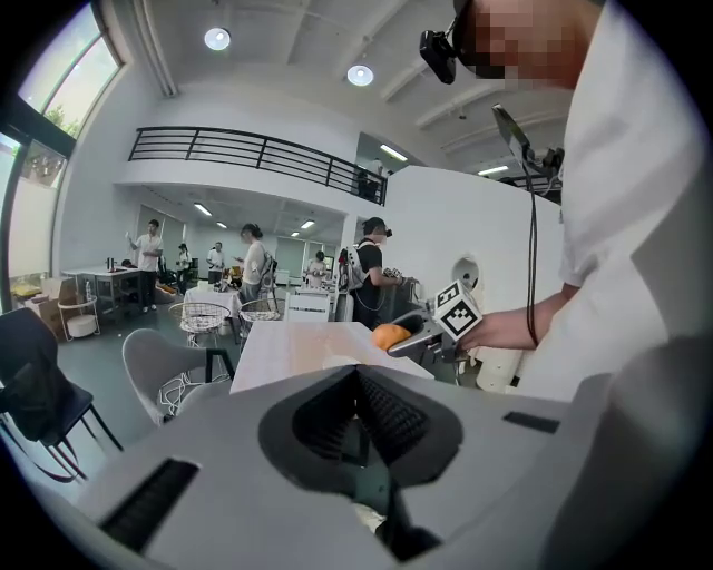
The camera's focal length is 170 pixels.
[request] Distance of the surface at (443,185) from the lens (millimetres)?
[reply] 2664 millimetres
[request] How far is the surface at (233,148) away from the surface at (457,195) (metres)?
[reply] 4.328 metres
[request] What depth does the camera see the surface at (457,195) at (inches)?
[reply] 96.1 inches
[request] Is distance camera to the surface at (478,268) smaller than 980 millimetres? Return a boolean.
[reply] False
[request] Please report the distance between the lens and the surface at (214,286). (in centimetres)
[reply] 163.3 centimetres
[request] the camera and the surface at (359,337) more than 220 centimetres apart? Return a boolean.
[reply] False
